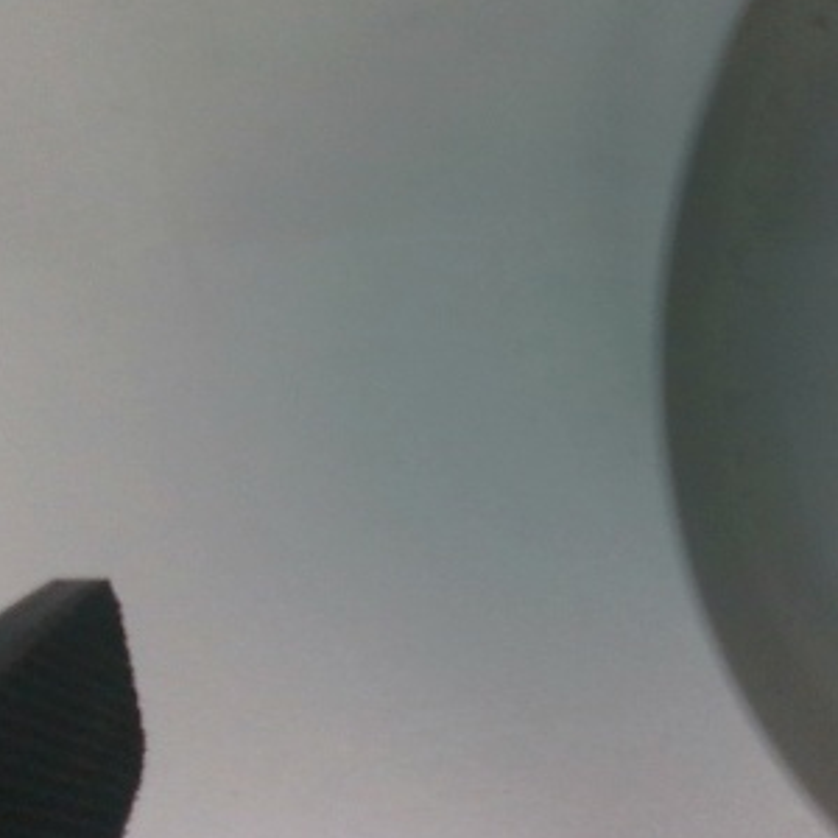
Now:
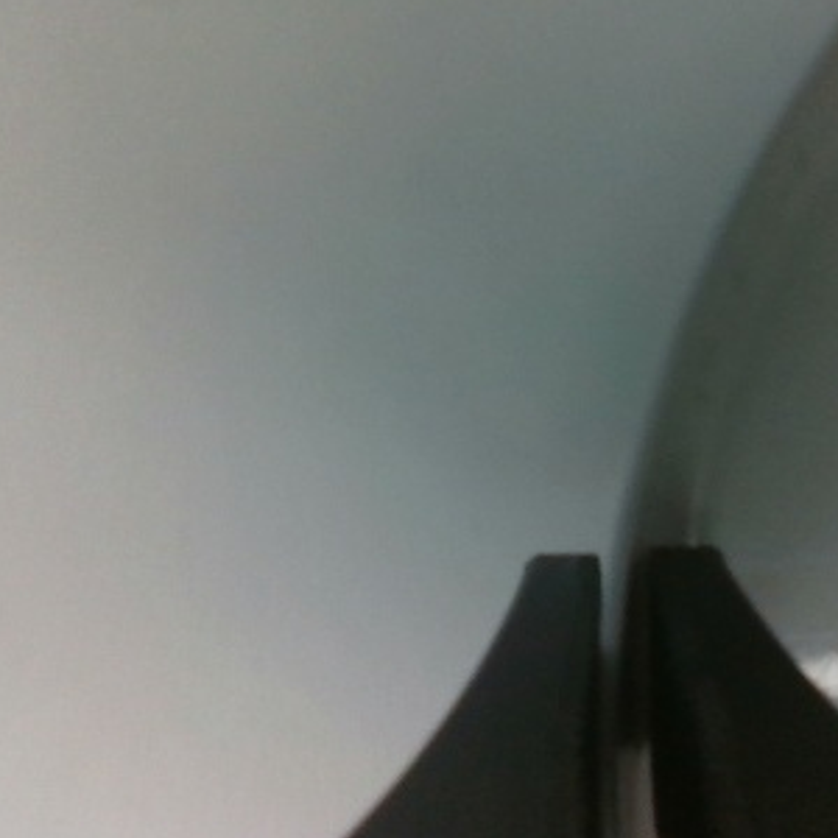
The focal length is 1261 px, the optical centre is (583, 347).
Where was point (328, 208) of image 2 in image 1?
[514, 177]
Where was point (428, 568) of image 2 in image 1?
[598, 496]
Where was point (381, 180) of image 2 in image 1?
[558, 152]
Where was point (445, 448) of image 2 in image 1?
[612, 387]
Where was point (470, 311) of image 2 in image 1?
[634, 265]
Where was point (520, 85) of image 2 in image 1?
[676, 67]
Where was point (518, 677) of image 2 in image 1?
on the gripper
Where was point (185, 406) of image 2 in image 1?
[393, 352]
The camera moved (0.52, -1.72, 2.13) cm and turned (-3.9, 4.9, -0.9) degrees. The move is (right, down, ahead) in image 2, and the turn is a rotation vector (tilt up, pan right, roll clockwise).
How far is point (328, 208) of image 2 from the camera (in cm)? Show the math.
Same point in image 1: (514, 177)
Lens distortion: small
Corrected for the turn = (514, 177) rotated by (3.9, -4.9, 0.9) degrees = (407, 85)
Disparity in y = 85 - 208 = -123 px
Pixels from centre = 85 - 347 = -262 px
Depth = (focal length * move down - pixels from centre * move ahead) / disparity = (1261 * (-1.72) - (-262) * 2.13) / (-123) = (-2168.92 - (-558.06)) / (-123) = -1610.86 / (-123) = 13.1 cm
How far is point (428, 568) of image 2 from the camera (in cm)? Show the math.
Same point in image 1: (598, 496)
Lens distortion: small
Corrected for the turn = (598, 496) rotated by (3.9, -4.9, 0.9) degrees = (489, 409)
Disparity in y = 409 - 568 = -159 px
Pixels from centre = 409 - 347 = 62 px
Depth = (focal length * move down - pixels from centre * move ahead) / disparity = (1261 * (-1.72) - 62 * 2.13) / (-159) = (-2168.92 - 132.06) / (-159) = -2300.98 / (-159) = 14.5 cm
